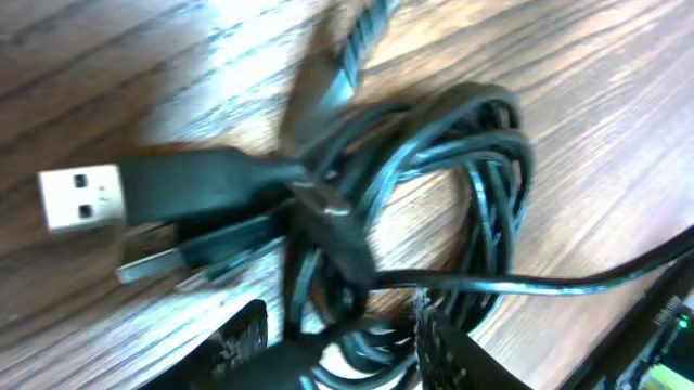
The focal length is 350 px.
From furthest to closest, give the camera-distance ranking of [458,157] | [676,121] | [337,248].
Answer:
[676,121], [458,157], [337,248]

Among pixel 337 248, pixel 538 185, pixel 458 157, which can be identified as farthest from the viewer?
pixel 538 185

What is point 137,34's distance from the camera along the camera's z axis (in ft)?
0.230

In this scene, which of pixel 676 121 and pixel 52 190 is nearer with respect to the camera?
pixel 52 190

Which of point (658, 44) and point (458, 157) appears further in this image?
point (658, 44)

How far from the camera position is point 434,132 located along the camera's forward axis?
10.6cm

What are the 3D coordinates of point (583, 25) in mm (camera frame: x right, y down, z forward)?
(101, -73, 149)

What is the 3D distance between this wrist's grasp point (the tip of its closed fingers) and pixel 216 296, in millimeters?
38

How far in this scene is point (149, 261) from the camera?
0.274 feet

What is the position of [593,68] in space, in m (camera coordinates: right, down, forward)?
(0.116, -0.061, 0.165)

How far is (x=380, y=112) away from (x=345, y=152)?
1.7 cm

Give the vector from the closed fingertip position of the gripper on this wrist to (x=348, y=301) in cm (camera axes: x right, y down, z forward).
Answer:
(0.1, 0.1, 2.0)

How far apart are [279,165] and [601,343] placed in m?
0.410

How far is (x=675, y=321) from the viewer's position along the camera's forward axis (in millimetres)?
349

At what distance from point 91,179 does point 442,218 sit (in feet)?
0.386

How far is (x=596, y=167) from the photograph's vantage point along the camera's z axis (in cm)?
20.5

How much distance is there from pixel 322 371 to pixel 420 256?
5.8cm

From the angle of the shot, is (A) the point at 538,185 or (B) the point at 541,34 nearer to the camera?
(B) the point at 541,34

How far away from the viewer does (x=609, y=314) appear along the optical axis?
0.336m

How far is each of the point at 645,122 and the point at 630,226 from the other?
98 millimetres

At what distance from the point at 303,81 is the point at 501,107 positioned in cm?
7.4

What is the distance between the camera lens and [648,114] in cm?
21.8

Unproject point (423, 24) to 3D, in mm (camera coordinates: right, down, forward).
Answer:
(23, -52, 106)

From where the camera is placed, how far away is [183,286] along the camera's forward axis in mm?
93

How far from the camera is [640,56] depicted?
18.5 cm

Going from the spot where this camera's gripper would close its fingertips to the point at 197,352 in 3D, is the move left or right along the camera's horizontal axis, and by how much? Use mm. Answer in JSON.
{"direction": "left", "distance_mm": 27}

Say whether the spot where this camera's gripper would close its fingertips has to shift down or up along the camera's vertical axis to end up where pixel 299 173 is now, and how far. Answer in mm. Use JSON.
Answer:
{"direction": "up", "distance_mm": 39}
